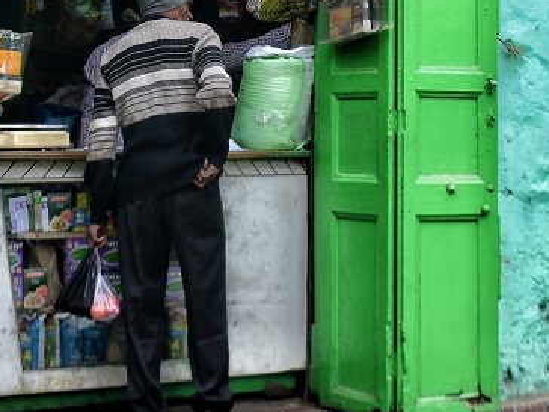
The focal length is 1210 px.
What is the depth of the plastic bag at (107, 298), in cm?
523.4
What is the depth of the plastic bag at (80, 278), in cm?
527.0
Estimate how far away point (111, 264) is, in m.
5.55
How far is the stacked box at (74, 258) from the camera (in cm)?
552.7
